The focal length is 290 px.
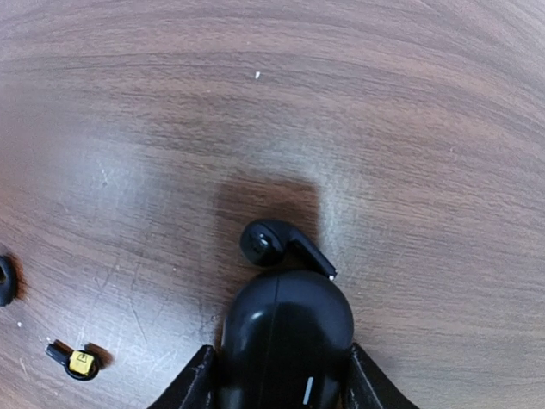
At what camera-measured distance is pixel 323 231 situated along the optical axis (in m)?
0.097

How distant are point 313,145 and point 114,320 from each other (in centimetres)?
10.2

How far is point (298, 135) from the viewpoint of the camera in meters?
0.100

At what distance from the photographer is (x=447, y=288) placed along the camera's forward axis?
94 millimetres

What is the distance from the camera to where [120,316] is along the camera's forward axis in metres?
0.098

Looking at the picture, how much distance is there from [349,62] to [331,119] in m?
0.026

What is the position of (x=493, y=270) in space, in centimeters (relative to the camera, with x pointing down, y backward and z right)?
(2.7, -9.4, 9.1)

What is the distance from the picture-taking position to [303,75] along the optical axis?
101 millimetres

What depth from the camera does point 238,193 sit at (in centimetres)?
9.9

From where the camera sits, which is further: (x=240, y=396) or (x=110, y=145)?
(x=110, y=145)

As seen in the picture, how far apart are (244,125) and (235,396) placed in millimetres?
89

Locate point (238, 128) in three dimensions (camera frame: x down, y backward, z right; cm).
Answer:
(-2.7, -10.0, -1.2)

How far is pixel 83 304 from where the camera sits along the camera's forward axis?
0.324ft

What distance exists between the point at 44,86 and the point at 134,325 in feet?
0.398

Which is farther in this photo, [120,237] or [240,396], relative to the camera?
[120,237]

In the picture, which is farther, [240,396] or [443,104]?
[443,104]

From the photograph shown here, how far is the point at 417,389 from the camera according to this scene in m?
0.092

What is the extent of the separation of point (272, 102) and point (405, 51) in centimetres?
6.1

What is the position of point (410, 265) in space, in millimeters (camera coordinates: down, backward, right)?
(22, -95, 49)

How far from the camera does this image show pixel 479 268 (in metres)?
0.094

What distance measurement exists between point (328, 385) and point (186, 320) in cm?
5.4
